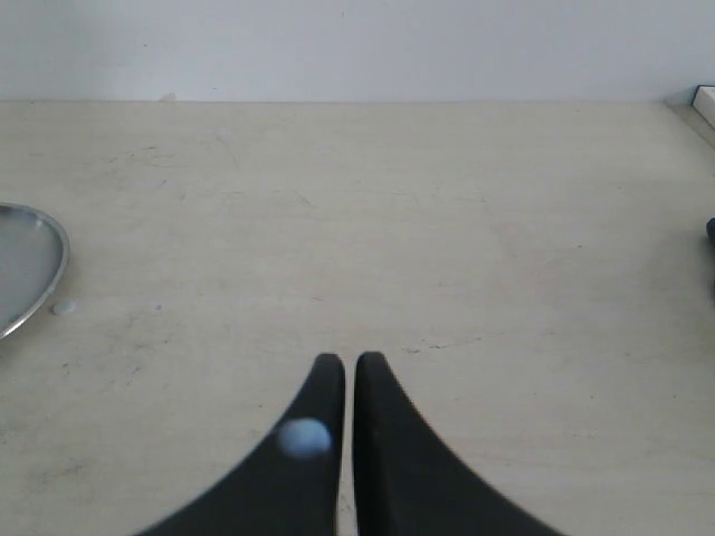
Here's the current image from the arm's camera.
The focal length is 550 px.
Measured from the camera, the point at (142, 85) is 64.5 centimeters away.
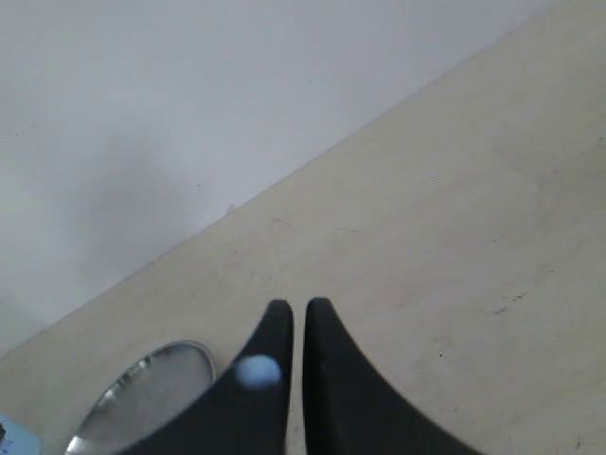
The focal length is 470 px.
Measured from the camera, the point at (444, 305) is 34.9 centimeters away.
